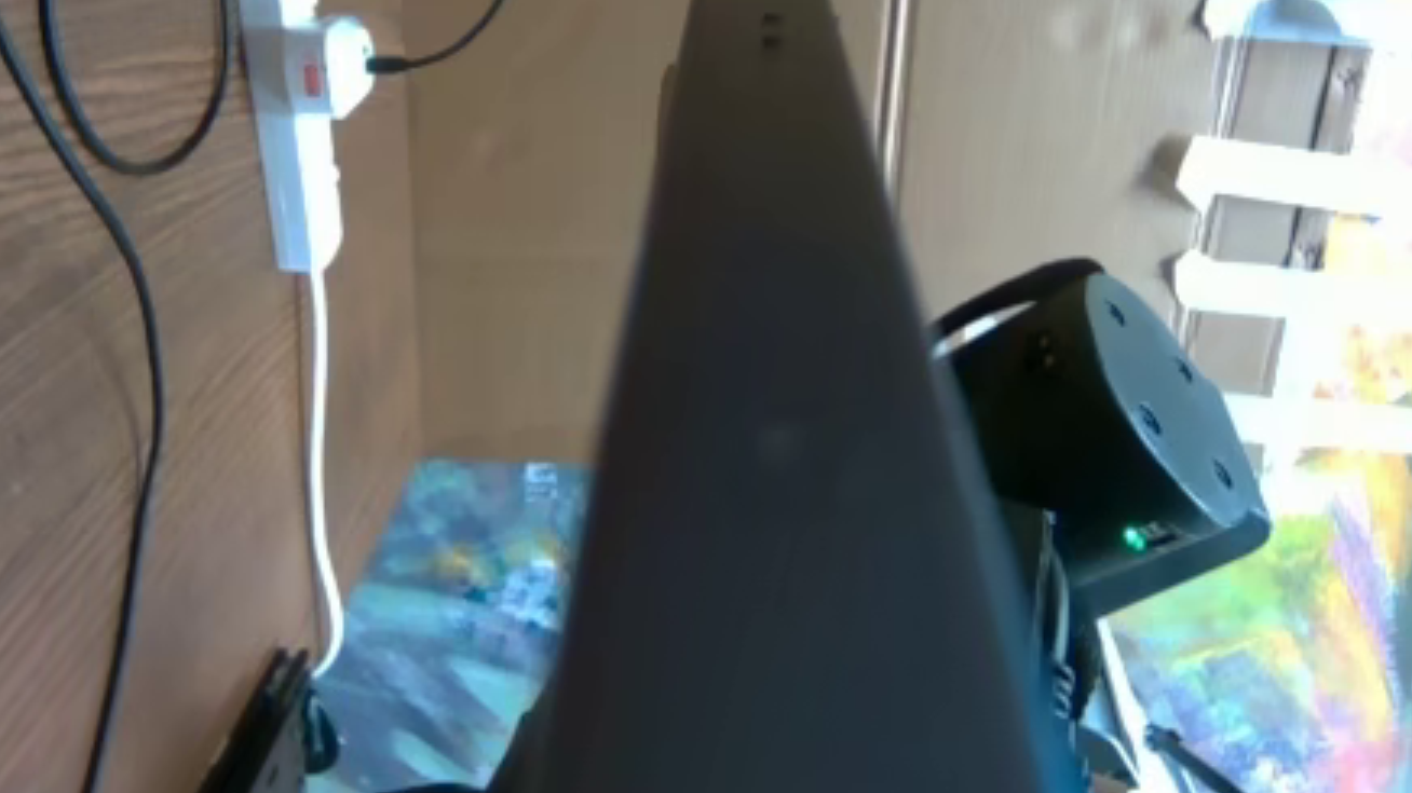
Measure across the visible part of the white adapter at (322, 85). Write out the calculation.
Actual span ~ 6.3 cm
Edge pixels: (254, 95), (369, 79)
Span in the image = sqrt((369 - 254)**2 + (95 - 79)**2) = 116 px
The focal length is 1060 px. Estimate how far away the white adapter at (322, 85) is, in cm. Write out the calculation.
Distance = focal length * actual span / span in the image = 1060 * 6.3 / 116 = 57.6 cm
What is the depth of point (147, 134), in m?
0.468
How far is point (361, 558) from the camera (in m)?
0.837
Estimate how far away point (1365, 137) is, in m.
0.965
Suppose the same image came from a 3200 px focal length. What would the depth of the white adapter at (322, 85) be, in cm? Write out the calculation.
Distance = focal length * actual span / span in the image = 3200 * 6.3 / 116 = 173.8 cm
